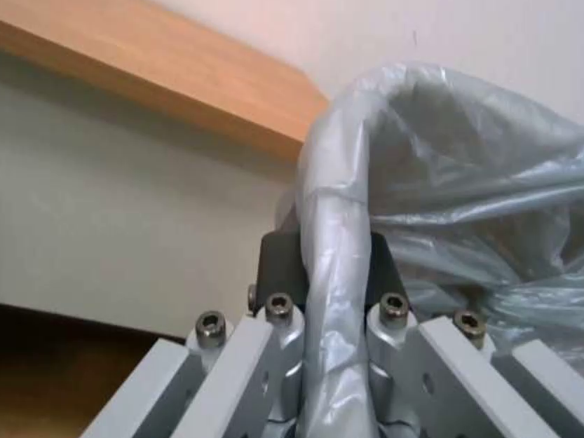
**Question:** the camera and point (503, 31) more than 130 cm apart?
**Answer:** Nope.

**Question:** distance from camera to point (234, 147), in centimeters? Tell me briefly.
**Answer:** Looking through the camera, point (234, 147) is about 22.7 cm away.

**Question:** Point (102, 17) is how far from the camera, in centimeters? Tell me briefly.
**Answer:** The distance between the lens and point (102, 17) is 28.1 cm.

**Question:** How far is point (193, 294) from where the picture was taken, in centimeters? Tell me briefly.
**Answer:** The distance from the camera to point (193, 294) is 26.8 cm.

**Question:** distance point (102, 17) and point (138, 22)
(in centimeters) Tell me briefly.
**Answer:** distance from point (102, 17) to point (138, 22) is roughly 5.0 cm

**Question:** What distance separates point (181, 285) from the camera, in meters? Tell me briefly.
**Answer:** The camera is separated from point (181, 285) by 0.262 m.

